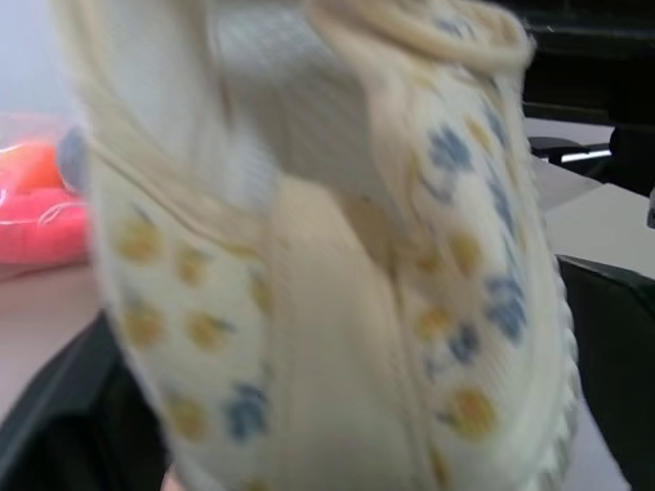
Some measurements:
1. how far away is point [467, 57] from the camera in this shot
(A) 60 millimetres
(B) 24 millimetres
(C) 38 millimetres
(D) 96 millimetres
(A)
2. Guess how far point [411, 335] is from the lens.
(A) 42 millimetres
(B) 59 millimetres
(C) 30 millimetres
(B)
3. How far off is point [58, 250] from whoever took this picture?
(A) 732 millimetres
(B) 347 millimetres
(B)
4. What's farther from the viewpoint: point [25, 221] or point [383, 263]?
(A) point [383, 263]
(B) point [25, 221]
(B)
